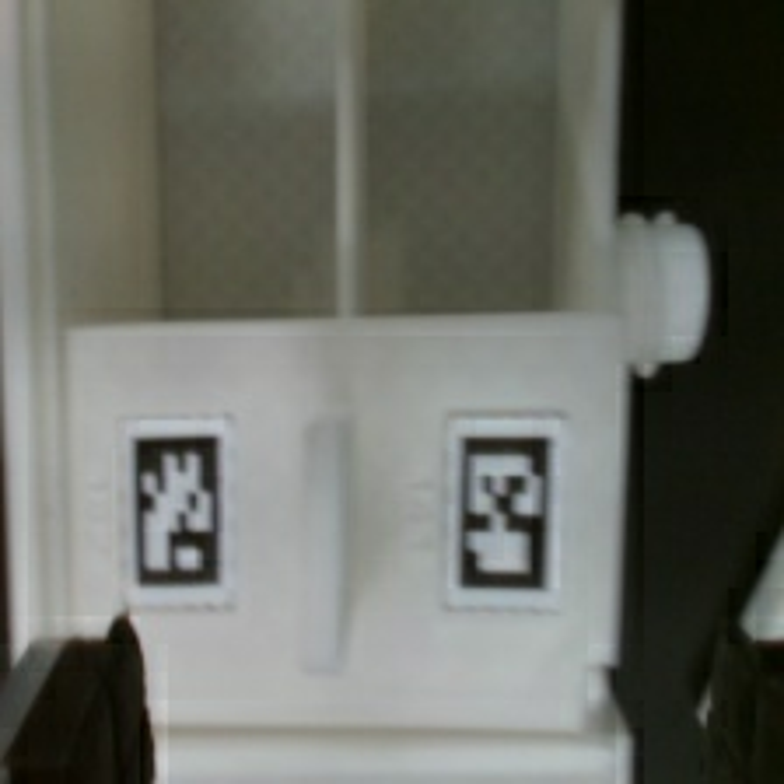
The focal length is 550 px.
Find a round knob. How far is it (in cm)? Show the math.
Position in the image: (659, 281)
Opposite edges: (621, 294), (708, 294)
Apparent size = 708 − 621 = 87 px
Real size ≈ 2.2 cm
Depth = focal length × real size / apparent size = 550 × 2.2 / 87 = 13.9 cm
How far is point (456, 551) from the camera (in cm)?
12.5
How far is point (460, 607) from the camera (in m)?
0.126
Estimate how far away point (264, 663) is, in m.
0.129
